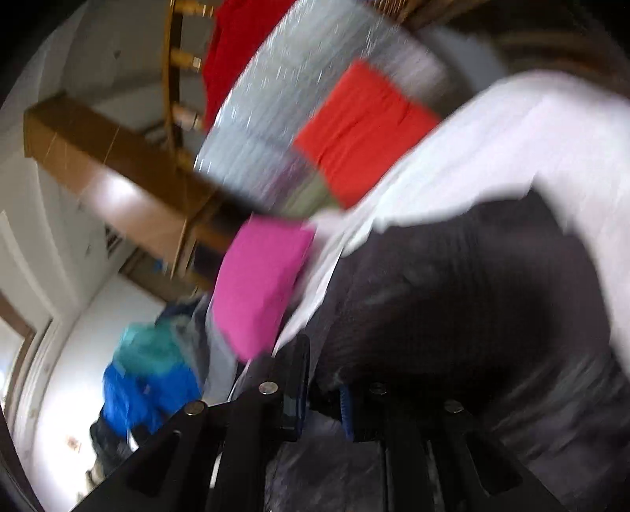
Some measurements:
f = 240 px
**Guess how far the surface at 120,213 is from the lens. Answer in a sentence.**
In this image, the depth of the surface at 120,213 is roughly 90.6cm.

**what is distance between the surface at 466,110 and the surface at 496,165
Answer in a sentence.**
A straight line from the surface at 466,110 to the surface at 496,165 would be 26.7cm long.

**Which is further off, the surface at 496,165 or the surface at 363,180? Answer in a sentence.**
As for the surface at 496,165 and the surface at 363,180, the farther away is the surface at 363,180.

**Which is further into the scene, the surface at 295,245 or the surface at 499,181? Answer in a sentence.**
Comparing the surface at 295,245 with the surface at 499,181, the object at greater depth is the surface at 295,245.

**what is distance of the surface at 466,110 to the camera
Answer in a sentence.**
The camera's distance to the surface at 466,110 comes out to 37.3cm.

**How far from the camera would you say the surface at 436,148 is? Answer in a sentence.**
The surface at 436,148 has a depth from the camera of 40.8cm.

